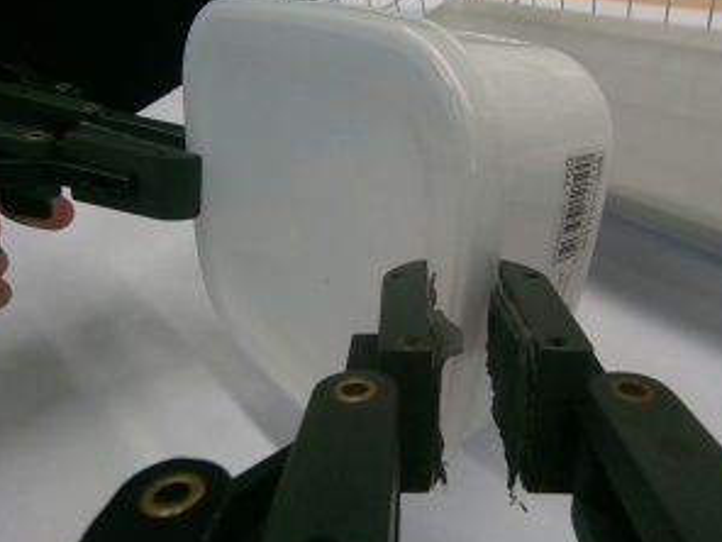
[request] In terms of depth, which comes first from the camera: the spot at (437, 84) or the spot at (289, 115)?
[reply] Between the spot at (437, 84) and the spot at (289, 115), the one closer to the camera is the spot at (437, 84).
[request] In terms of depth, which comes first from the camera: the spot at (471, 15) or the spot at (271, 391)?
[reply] Between the spot at (471, 15) and the spot at (271, 391), the one closer to the camera is the spot at (271, 391).
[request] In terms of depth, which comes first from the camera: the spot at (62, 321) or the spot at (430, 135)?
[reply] Between the spot at (62, 321) and the spot at (430, 135), the one closer to the camera is the spot at (430, 135).
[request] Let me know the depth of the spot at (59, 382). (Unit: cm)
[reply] Measured from the camera, the spot at (59, 382) is 29.0 centimetres away.
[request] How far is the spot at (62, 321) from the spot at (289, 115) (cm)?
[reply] Measured point to point, the spot at (62, 321) and the spot at (289, 115) are 24.2 centimetres apart.
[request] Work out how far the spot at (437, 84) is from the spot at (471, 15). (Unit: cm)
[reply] A string stretched from the spot at (437, 84) to the spot at (471, 15) would measure 34.5 centimetres.
